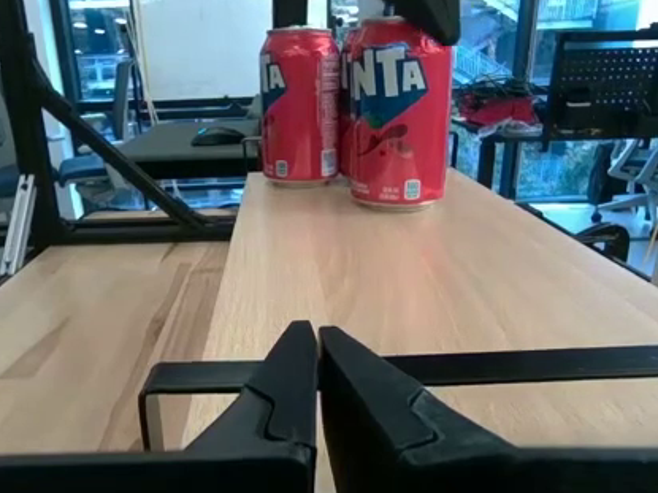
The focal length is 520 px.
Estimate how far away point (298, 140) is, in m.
0.394
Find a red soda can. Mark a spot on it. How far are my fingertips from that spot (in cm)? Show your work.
Where the fingertips would meet: at (327, 344), depth ~ 10.9 cm
Red soda can: at (302, 49), depth ~ 36.9 cm
Ahead = object depth - fingertip depth = 36.9 - 10.9 = 26.0 cm
Right of the fingertips ~ 0.7 cm
Down from the fingertips ~ -16.8 cm
Straight-line distance = sqrt(ahead**2 + right**2 + down**2) = sqrt(26.0**2 + 0.7**2 + (-16.8)**2) = 31.0 cm
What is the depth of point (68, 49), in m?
3.593
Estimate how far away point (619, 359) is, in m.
0.170
